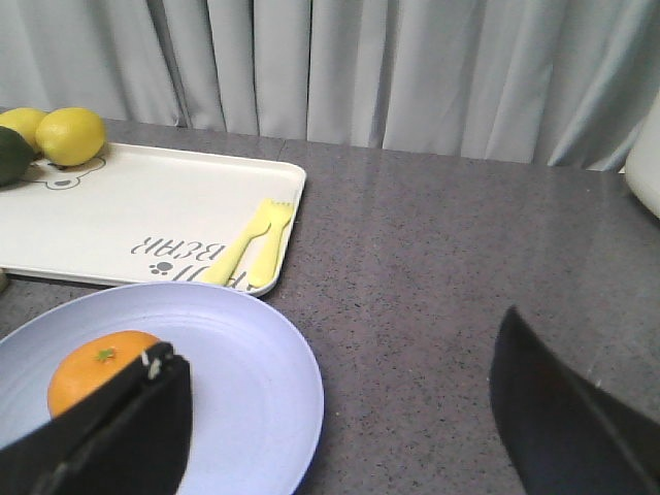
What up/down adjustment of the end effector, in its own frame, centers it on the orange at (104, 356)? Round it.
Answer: Move 10 centimeters down.
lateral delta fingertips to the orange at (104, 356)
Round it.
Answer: Around 13 centimeters left.
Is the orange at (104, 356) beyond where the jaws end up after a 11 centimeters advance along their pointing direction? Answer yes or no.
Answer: Yes
